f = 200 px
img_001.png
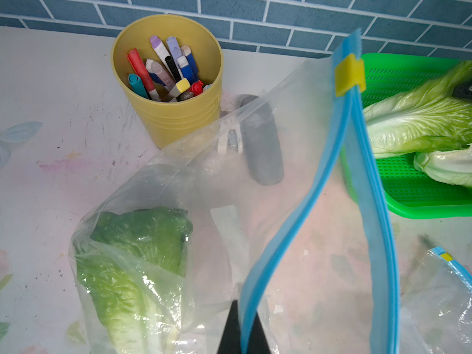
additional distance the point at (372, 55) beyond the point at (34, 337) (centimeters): 7.9
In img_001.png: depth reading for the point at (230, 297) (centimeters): 27.7
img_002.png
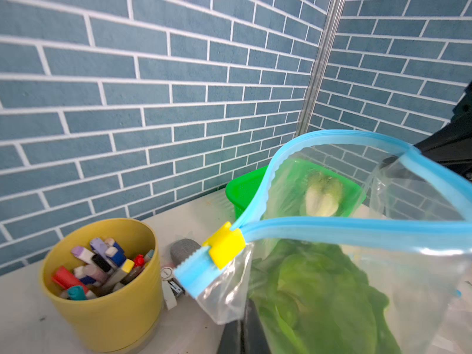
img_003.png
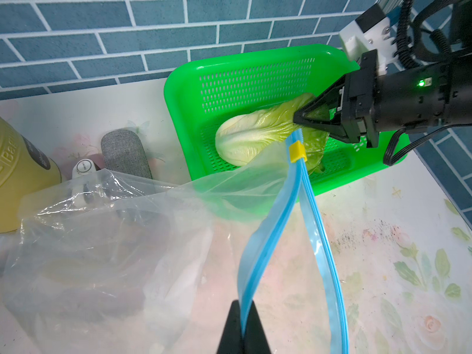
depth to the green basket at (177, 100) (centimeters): 32.0
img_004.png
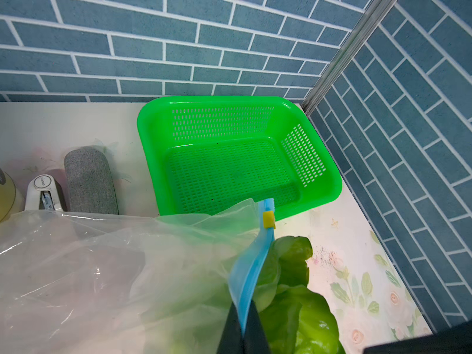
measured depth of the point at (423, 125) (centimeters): 45.0
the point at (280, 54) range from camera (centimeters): 52.4
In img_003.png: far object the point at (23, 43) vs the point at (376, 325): point at (23, 43)
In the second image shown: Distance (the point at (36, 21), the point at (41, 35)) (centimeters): 1.4
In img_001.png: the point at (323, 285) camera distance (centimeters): 30.7
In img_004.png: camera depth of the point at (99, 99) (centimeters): 45.2
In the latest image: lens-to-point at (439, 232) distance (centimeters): 44.7
